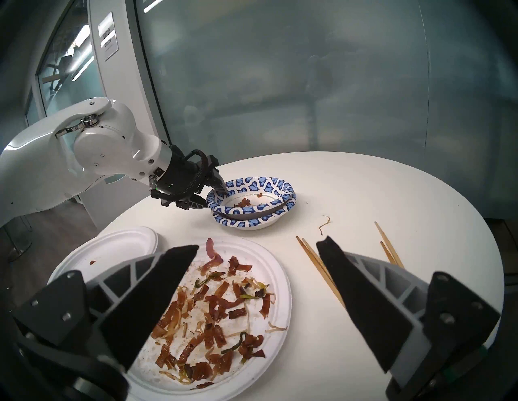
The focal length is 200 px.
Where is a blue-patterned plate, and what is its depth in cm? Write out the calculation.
Position in the image: (218, 205)
Endpoints: (206, 200), (293, 189)
Size in the image = √((293 - 206)² + (200 - 189)²) = 88 px
Actual size ≈ 18.2 cm
Distance = focal length × actual size / size in the image = 200 × 18.2 / 88 = 41.4 cm
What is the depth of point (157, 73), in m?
1.041
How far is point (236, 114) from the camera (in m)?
0.962
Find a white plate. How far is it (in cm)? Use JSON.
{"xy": [261, 261], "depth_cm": 29.3}
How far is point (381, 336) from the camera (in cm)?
5.8
